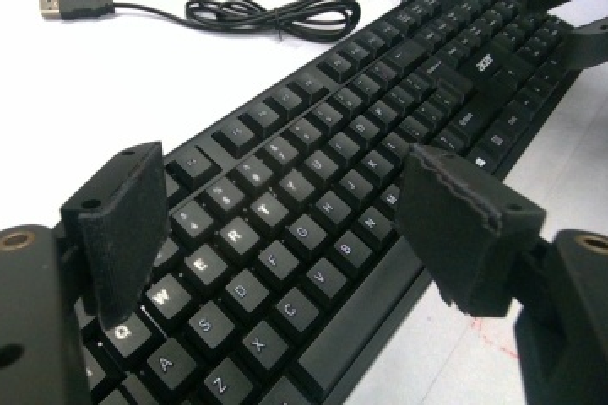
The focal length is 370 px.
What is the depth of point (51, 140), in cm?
18.9
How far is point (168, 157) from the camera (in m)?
0.173
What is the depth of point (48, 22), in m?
0.236
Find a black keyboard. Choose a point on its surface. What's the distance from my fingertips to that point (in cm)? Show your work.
Where the fingertips would meet: at (274, 186), depth ≈ 10.8 cm
Black keyboard: at (289, 282), depth ≈ 15.3 cm
Forward = object depth - fingertip depth = 15.3 - 10.8 = 4.5 cm
Right of the fingertips ≈ 0.8 cm
Down from the fingertips ≈ 3.8 cm
Total distance = √(forward² + right² + down²) = √(4.5² + 0.8² + 3.8²) = 5.9 cm
